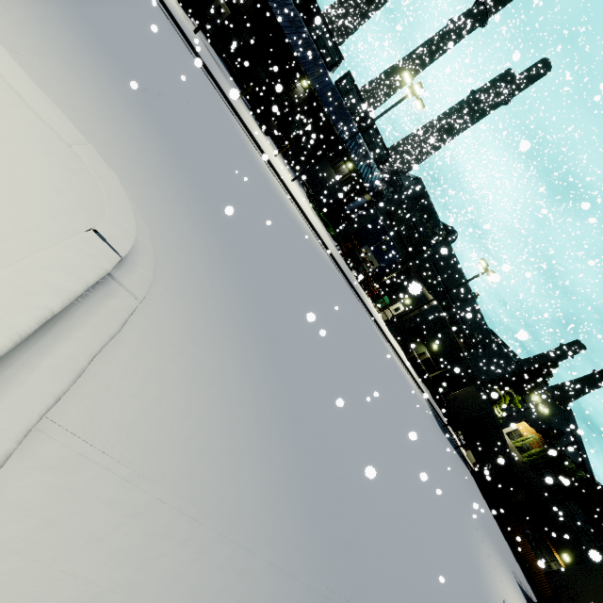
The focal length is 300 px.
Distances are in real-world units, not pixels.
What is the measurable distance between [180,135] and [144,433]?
6692 mm

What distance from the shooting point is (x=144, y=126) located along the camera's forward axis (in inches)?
209

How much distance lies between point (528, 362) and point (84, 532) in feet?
252

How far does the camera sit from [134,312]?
2.87 meters

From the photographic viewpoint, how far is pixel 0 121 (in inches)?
92.6

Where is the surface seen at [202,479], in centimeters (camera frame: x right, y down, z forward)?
(-84, 151, 256)

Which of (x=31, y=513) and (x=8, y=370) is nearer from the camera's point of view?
(x=31, y=513)

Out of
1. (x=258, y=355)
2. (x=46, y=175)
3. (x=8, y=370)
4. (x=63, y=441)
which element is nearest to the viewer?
(x=8, y=370)

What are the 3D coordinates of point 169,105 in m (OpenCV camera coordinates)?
(-3.18, -4.71, 7.23)

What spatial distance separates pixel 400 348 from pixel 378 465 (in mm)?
24591

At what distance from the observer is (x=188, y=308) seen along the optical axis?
3650 mm

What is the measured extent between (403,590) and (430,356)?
28401mm

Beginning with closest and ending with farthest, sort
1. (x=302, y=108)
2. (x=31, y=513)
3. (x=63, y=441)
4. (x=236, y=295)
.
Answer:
(x=31, y=513) → (x=63, y=441) → (x=236, y=295) → (x=302, y=108)

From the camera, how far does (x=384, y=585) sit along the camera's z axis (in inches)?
166

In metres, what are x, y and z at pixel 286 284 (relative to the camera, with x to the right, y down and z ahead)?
(-0.38, -0.46, 7.89)

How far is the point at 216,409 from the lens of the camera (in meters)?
3.14

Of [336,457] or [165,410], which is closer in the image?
[165,410]

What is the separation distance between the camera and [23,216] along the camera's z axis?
2.09m

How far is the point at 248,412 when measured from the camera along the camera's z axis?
3.58m

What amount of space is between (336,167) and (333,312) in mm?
29515

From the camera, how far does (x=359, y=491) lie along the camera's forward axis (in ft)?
16.7

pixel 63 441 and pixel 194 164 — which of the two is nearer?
pixel 63 441

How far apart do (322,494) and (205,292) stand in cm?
317
